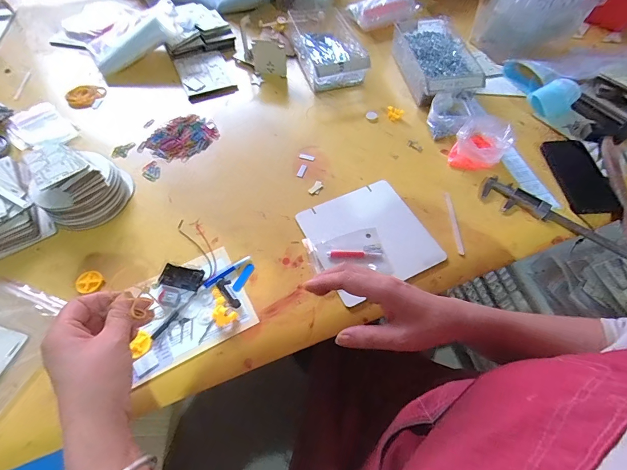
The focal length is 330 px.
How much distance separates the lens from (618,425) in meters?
0.204

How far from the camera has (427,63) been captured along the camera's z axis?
0.742m

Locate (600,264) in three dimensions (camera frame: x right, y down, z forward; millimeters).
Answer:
(761, 79, 884)

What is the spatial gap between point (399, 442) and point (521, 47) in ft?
3.080

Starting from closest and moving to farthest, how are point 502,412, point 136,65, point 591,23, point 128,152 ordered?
point 502,412 → point 128,152 → point 136,65 → point 591,23

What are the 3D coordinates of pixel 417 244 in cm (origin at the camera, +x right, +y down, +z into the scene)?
(16.5, 1.6, 52.6)

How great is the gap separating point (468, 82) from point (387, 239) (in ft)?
1.301

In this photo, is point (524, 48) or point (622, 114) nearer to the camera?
point (622, 114)

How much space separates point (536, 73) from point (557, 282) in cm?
53.2

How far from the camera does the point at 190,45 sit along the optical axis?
2.585 feet

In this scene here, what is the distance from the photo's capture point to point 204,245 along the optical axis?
0.527 meters

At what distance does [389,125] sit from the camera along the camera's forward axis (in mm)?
680

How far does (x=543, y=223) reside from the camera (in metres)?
0.548

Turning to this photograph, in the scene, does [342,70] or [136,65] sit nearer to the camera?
[342,70]

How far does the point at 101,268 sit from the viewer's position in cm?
50.5

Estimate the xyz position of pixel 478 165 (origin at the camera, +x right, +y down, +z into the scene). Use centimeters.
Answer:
(30.0, -12.7, 60.6)

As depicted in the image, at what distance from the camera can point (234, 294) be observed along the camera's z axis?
47.8 centimetres

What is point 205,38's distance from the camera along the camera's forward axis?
0.801 metres

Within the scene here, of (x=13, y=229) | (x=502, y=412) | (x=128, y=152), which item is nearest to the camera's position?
(x=502, y=412)

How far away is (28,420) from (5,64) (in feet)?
2.797

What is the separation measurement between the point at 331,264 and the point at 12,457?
1.446 feet

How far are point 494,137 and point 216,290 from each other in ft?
1.843

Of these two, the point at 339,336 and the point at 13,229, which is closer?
the point at 339,336
